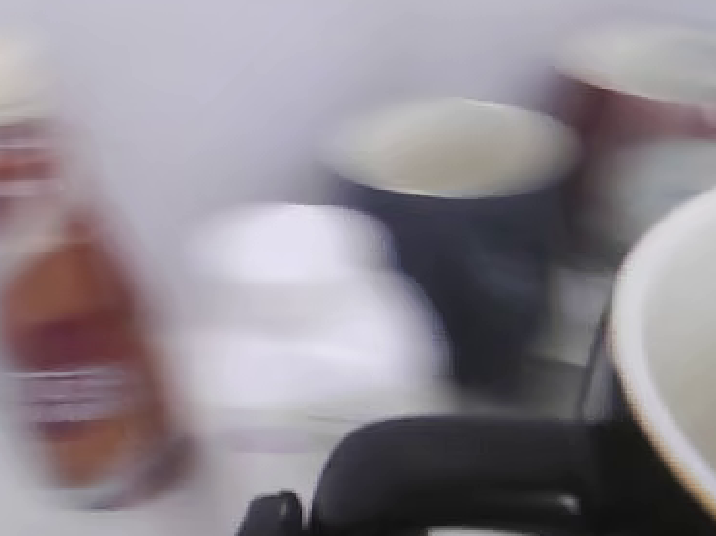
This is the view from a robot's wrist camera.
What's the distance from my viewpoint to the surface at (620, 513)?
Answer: 9.3cm
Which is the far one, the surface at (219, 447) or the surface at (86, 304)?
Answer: the surface at (219, 447)
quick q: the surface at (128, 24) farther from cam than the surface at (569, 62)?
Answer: no
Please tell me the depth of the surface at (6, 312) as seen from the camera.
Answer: 28.9cm
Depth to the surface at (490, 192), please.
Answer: 32.5cm
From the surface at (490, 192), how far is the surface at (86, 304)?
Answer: 13.8cm
